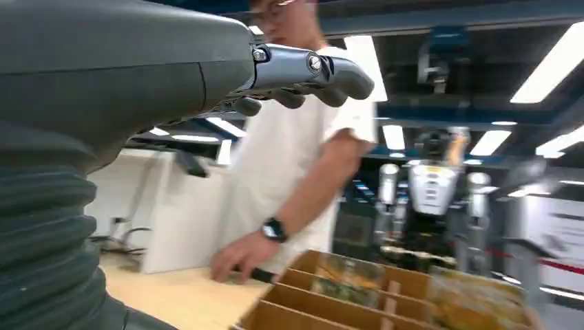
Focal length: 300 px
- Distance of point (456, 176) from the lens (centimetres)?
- approx. 228.4 centimetres
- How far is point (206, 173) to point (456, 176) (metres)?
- approx. 2.163 metres
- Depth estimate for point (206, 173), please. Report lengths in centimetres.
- approx. 67.9 centimetres
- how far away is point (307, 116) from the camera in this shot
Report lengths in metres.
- approx. 0.776 metres
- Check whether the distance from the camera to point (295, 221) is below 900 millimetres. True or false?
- true
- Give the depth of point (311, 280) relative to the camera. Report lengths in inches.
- approx. 10.8 inches
